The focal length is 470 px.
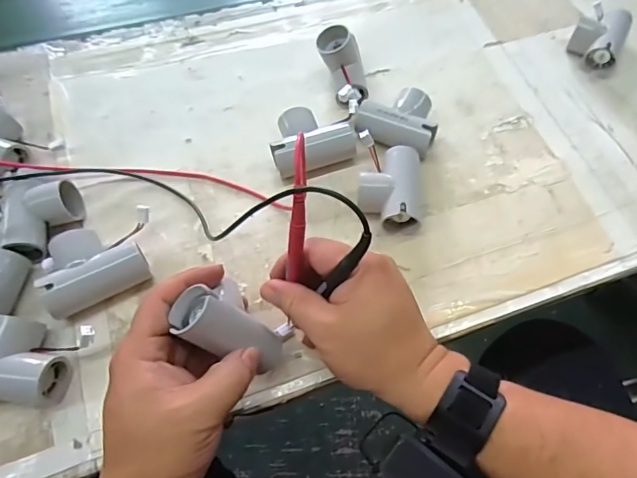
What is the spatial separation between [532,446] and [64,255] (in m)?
0.363

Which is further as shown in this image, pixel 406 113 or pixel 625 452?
pixel 406 113

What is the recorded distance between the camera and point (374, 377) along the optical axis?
0.950 ft

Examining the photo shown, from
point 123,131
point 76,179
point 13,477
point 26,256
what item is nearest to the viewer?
point 13,477

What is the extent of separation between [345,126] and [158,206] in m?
0.179

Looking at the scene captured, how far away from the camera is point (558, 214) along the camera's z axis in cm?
40.6

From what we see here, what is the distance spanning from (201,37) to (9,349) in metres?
0.368

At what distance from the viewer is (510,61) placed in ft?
1.655

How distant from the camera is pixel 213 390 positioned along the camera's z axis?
0.914 feet

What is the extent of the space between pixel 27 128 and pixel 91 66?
0.311 ft

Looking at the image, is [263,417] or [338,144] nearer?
[338,144]

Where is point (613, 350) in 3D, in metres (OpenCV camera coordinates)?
(0.770, 0.291, 1.126)

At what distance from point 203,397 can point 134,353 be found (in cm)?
5.3

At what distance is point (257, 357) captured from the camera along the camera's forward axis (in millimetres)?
313

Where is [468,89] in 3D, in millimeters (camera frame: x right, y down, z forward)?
(161, -159, 487)

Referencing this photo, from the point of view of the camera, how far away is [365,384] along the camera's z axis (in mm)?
296

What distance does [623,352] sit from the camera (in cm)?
110.6

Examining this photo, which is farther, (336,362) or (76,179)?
(76,179)

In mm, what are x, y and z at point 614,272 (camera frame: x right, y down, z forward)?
(256, 29, 375)

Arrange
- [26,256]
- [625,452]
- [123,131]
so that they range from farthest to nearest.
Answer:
1. [123,131]
2. [26,256]
3. [625,452]

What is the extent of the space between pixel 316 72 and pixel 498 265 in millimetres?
278

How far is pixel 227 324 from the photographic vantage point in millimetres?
310

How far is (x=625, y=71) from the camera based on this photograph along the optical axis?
19.04 inches
